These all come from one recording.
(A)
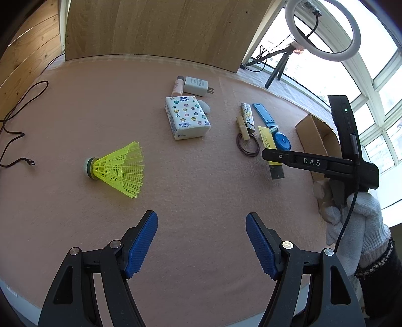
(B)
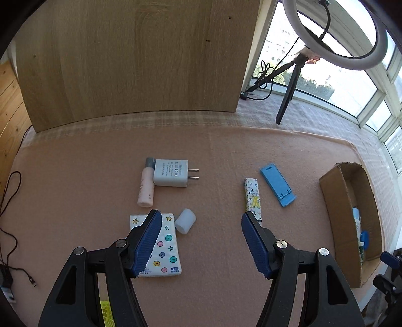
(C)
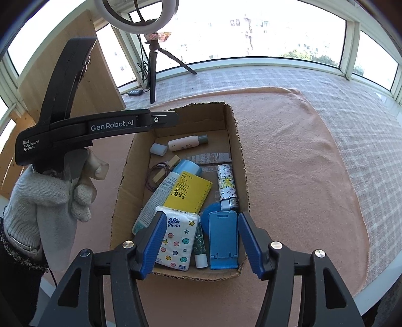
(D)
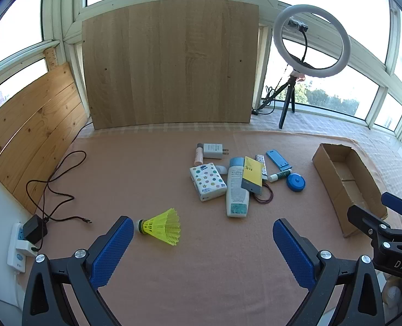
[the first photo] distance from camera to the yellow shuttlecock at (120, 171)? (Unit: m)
0.131 m
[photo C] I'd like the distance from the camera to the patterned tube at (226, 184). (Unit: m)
0.216 m
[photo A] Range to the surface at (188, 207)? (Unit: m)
0.192 m
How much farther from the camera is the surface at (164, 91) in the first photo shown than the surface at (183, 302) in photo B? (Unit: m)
0.126 m
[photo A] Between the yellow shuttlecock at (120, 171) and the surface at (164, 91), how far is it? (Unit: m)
0.208 m
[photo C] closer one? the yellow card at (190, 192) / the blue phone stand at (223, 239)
the blue phone stand
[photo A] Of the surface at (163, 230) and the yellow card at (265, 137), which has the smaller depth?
the surface at (163, 230)
